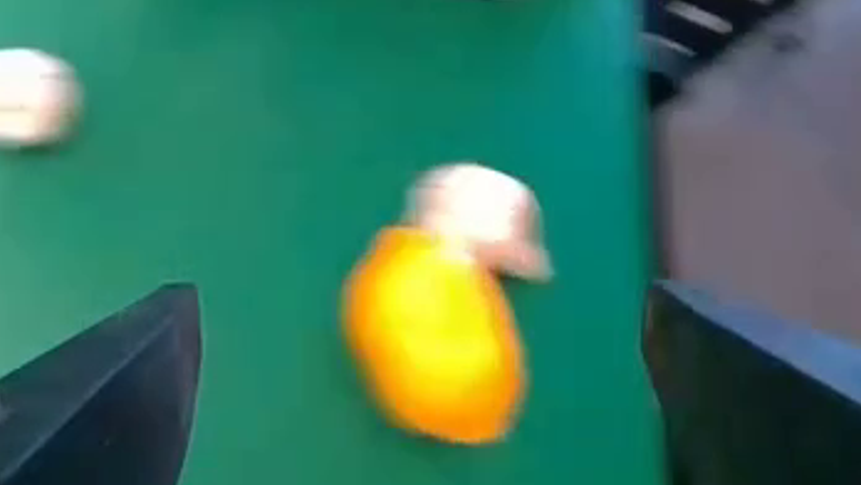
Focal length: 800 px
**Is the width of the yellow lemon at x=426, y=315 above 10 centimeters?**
no

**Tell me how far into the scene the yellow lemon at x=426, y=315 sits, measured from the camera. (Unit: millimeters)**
approx. 278 millimeters

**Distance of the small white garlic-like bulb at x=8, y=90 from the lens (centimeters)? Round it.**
approx. 28 centimeters

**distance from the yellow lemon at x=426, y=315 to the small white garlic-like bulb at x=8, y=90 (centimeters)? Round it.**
approx. 16 centimeters

